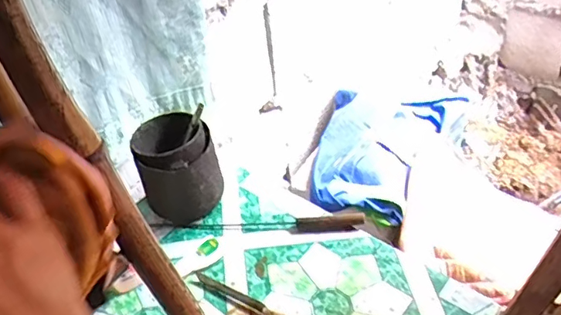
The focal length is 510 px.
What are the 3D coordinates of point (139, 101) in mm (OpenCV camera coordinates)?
(-183, -73, 656)

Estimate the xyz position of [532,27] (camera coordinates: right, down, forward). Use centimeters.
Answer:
(77.4, -40.1, 155.7)

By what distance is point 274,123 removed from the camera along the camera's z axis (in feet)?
3.118

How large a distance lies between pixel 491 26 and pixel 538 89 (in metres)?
0.237

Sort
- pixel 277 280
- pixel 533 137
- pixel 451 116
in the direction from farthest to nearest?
pixel 533 137
pixel 451 116
pixel 277 280

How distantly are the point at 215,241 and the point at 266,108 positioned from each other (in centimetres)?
41.8

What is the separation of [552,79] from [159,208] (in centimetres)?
140.2

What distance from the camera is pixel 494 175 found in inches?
50.12

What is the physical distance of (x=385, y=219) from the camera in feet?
2.690

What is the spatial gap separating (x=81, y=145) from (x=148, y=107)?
375mm

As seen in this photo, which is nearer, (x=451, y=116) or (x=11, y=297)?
(x=11, y=297)

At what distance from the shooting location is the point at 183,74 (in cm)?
67.5

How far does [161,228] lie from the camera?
595 mm

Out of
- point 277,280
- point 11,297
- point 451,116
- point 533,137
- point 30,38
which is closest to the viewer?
point 11,297

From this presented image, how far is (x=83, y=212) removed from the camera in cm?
29.0

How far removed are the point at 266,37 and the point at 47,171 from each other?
608mm

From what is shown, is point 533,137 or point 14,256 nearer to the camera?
point 14,256

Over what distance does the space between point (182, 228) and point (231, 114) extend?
1.038 feet

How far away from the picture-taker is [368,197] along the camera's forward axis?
0.832m

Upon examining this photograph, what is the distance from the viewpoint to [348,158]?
90.4 centimetres

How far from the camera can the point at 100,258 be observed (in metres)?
0.302

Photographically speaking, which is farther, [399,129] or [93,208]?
[399,129]

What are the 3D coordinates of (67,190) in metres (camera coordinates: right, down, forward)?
(-0.120, 0.018, 0.285)
